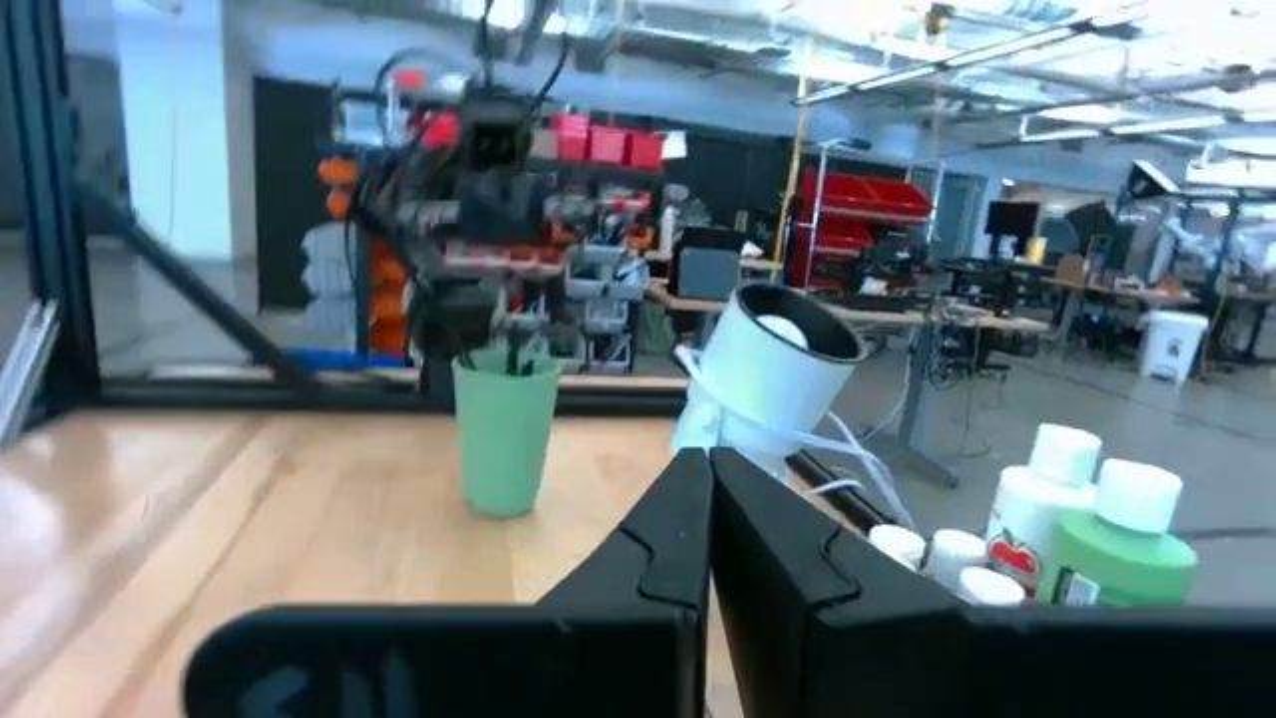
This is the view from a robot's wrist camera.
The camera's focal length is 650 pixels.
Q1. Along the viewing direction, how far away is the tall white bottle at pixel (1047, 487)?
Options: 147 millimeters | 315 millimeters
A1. 315 millimeters

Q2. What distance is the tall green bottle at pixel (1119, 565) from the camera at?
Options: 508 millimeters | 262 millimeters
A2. 262 millimeters

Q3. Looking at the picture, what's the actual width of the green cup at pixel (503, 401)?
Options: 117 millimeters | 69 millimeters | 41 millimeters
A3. 69 millimeters

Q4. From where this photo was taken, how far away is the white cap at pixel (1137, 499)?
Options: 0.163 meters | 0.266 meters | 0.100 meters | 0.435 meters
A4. 0.266 meters

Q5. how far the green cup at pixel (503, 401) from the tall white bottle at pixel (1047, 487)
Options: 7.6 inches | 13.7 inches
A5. 13.7 inches

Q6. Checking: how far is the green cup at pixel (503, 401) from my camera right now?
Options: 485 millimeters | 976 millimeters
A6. 485 millimeters

